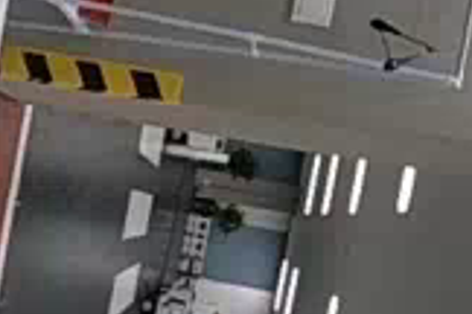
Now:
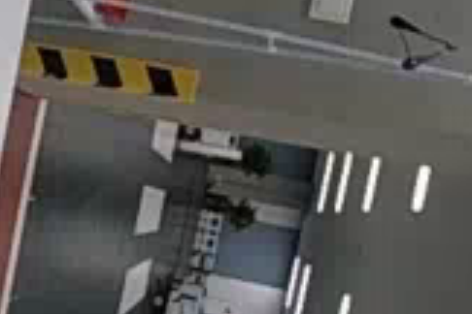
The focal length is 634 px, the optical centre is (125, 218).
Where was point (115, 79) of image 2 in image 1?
[99, 83]
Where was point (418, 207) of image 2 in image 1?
[403, 208]
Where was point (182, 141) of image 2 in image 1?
[168, 144]
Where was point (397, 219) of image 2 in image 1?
[384, 220]
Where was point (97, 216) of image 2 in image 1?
[85, 221]
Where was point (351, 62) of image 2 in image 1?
[333, 64]
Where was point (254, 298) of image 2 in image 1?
[243, 301]
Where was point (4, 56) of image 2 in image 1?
out of view
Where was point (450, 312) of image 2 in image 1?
[436, 312]
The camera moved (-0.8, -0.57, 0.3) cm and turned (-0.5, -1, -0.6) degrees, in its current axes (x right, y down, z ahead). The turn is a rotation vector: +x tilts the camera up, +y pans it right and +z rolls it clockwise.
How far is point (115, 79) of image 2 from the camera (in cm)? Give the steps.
In image 1: (99, 83)
Lens distortion: small
Without the rotation = (99, 83) rotated by (0.5, 1, 0.6) degrees = (111, 77)
Disparity in x = 111 − 115 = -4 px, too small to triangulate
Estimated depth ≈ 208.7 cm
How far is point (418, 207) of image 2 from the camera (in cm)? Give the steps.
In image 1: (403, 208)
Lens distortion: small
Without the rotation = (403, 208) rotated by (0.5, 1, 0.6) degrees = (416, 205)
Disparity in x = 416 − 418 = -2 px, too small to triangulate
Estimated depth ≈ 594.9 cm
